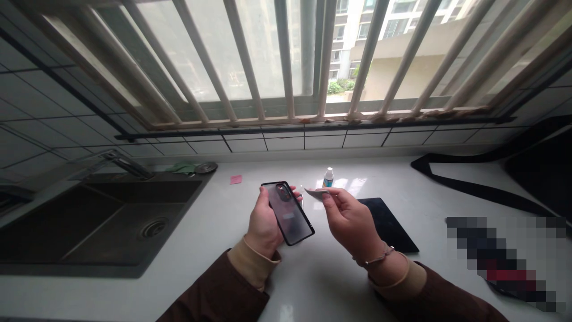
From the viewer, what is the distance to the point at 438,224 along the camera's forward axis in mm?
349

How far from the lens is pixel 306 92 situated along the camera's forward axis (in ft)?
1.750

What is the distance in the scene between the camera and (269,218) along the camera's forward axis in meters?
0.259

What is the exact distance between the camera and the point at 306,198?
43.2 cm

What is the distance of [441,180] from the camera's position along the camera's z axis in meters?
0.470

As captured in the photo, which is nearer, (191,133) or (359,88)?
(359,88)

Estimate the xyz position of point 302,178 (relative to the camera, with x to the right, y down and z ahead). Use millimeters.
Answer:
(55, 94, 617)

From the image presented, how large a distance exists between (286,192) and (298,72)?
536 millimetres

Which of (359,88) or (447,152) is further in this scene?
(447,152)

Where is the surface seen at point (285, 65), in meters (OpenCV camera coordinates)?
(-0.013, -0.328, 0.366)

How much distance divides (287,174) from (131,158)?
67.2cm

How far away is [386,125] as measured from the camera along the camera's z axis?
484 mm

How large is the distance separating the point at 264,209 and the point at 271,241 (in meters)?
0.073

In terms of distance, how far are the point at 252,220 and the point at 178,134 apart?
51.7 centimetres

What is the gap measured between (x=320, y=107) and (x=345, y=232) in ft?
1.473

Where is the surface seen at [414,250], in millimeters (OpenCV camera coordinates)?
(260, 247, 301)

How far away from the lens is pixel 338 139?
1.781 ft

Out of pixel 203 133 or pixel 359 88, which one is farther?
pixel 203 133

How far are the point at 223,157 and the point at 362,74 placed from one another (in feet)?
1.963

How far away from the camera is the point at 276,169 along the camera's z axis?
2.070 ft

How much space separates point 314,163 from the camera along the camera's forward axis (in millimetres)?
591
